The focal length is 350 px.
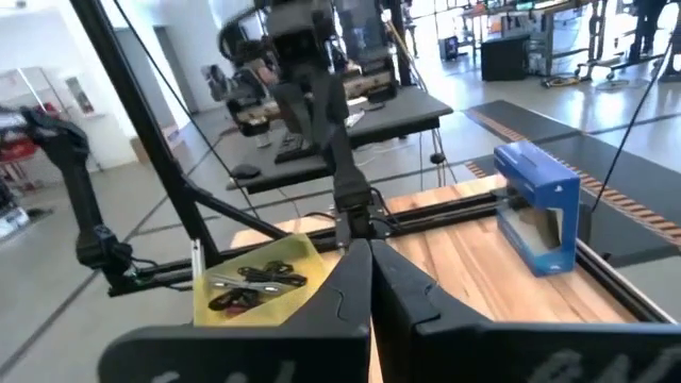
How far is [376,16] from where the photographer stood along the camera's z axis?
0.996m

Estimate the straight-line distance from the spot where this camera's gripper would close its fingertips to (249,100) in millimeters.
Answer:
318

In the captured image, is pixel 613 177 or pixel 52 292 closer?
pixel 613 177

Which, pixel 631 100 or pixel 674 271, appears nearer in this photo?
pixel 674 271

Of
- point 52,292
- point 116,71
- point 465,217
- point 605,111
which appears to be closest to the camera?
point 116,71

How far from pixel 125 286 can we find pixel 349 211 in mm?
585

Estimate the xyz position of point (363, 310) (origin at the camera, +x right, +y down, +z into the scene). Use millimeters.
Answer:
(5, 21, 63)

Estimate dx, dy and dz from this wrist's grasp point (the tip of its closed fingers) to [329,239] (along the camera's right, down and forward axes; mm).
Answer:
(-29, 90, 705)

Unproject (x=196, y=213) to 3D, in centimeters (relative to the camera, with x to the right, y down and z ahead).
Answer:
(-30.9, 4.2, 75.3)

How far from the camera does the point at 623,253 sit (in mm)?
1723

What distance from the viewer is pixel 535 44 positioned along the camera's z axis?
15.469 feet

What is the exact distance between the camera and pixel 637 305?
497 mm

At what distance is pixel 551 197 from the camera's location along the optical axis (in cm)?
52.5

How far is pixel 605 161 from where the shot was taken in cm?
252.2

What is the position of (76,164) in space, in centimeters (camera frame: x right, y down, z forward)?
(-54.2, -6.2, 70.7)

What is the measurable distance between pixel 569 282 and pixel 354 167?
44.5cm

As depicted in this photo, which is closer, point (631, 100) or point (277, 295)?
point (277, 295)

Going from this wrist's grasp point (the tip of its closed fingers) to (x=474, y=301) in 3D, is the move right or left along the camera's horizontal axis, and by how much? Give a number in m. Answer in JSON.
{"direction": "right", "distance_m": 0.224}

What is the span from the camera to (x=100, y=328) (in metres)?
2.086

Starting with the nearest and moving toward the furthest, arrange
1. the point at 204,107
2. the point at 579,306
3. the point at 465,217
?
the point at 579,306 < the point at 465,217 < the point at 204,107

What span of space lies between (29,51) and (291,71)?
228.45 inches

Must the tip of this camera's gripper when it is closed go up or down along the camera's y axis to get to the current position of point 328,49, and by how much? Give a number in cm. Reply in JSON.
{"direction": "up", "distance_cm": 17.4}

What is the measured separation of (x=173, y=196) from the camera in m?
0.727

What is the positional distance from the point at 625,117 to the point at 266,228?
12.080 ft

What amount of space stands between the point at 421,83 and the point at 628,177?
6.074 feet

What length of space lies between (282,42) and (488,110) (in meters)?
4.262

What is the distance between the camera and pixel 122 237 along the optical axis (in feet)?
10.420
